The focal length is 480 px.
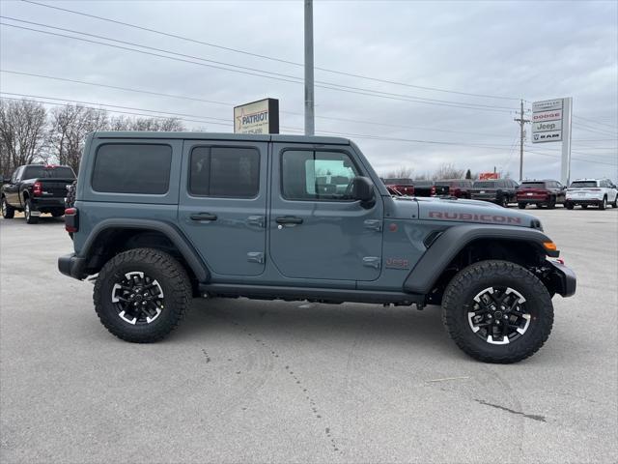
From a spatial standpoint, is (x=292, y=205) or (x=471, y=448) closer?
(x=471, y=448)

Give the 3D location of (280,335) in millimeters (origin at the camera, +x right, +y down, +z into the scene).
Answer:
(-281, 1025, 4766)

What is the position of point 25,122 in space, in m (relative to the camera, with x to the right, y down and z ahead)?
(-34.85, -13.48, 59.34)

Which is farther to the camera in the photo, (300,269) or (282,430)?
(300,269)

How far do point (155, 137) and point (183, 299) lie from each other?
60.6 inches

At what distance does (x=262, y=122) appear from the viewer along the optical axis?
2397 cm

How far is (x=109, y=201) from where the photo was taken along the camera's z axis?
179 inches

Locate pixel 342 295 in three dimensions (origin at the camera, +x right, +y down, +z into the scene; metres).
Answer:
(0.30, 0.57, 4.31)

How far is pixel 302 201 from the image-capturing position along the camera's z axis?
436cm

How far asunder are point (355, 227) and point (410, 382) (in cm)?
137

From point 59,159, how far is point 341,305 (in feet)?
206

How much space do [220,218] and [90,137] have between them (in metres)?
1.56

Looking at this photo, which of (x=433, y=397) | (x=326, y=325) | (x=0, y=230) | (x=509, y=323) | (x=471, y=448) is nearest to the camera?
(x=471, y=448)

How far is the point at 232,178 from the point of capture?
14.7 feet

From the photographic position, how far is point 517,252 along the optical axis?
14.8 ft

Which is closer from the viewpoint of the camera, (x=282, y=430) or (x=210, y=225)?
(x=282, y=430)

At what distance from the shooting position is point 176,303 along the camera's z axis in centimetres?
441

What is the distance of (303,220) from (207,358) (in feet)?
4.77

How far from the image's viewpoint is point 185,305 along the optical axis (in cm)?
444

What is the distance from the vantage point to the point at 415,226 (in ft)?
13.9

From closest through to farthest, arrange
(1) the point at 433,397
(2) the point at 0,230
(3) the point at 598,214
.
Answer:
(1) the point at 433,397 < (2) the point at 0,230 < (3) the point at 598,214

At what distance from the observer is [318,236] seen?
4.31 metres

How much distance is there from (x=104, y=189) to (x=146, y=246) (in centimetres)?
66
